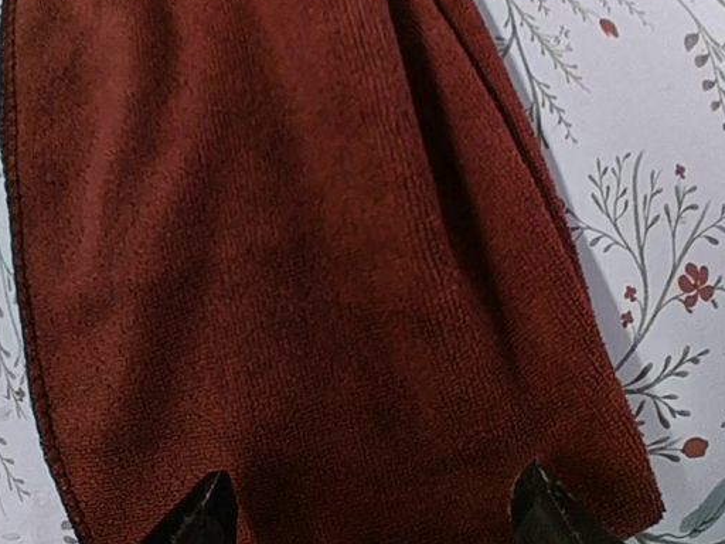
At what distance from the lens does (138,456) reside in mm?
105

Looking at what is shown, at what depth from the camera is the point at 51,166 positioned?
11.0 cm

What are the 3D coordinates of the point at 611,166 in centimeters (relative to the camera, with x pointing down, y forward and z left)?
(-2.8, 11.6, -6.7)

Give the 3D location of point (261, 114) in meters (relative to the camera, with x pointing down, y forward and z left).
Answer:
(-0.037, 0.106, 0.024)

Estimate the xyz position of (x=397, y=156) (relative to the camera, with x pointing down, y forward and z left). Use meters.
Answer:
(-0.025, 0.103, -0.008)

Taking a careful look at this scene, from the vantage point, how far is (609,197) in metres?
0.12

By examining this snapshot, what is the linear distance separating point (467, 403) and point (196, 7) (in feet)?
0.39

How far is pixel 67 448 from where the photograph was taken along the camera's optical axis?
4.27 inches

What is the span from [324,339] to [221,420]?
1.22 inches

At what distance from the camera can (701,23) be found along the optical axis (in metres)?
0.12

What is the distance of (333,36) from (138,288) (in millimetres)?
75

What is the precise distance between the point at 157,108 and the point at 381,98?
2.17 inches

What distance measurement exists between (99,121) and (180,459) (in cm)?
8.8

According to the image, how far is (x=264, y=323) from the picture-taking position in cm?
10.6

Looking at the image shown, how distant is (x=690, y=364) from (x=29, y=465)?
0.643 ft

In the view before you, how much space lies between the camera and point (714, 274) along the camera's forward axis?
4.47 inches

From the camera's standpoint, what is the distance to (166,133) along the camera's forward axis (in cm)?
10.7

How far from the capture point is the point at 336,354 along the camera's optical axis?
0.10 m
